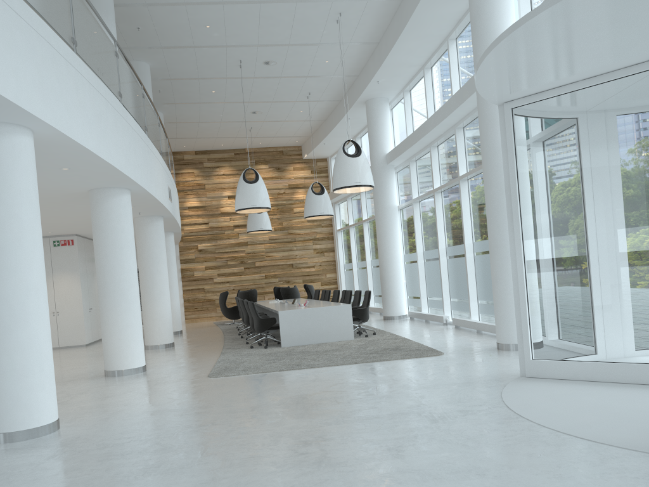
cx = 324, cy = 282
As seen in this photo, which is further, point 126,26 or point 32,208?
point 126,26

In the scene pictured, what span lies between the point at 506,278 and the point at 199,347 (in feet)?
23.3

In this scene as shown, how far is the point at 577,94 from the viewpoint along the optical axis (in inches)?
230

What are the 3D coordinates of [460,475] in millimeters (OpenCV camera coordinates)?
(867, 1230, 3586)

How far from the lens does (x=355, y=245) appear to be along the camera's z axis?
21125mm

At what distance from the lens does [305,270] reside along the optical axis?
2265cm

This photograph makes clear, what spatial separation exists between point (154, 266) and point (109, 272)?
12.7 ft

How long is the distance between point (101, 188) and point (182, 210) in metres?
12.9

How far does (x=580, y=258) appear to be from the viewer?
5.93 m

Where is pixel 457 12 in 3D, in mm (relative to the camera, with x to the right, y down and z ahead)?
(2543, -5147, 10715)

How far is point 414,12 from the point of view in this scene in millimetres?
10560

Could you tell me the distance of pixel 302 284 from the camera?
22.6 metres

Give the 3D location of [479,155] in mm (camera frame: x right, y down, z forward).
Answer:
(3058, -2500, 11091)

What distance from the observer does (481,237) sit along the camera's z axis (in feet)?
37.1

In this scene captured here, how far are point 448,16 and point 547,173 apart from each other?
6186 millimetres

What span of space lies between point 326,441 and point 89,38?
6.02 m

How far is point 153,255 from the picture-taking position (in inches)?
513

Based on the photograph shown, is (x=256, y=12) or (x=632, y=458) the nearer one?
(x=632, y=458)

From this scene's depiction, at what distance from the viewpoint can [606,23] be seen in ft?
14.4

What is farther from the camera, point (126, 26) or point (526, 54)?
point (126, 26)

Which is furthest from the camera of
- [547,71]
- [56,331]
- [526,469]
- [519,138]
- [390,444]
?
[56,331]

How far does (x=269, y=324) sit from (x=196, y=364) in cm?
190

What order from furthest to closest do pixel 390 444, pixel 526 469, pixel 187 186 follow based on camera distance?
pixel 187 186
pixel 390 444
pixel 526 469
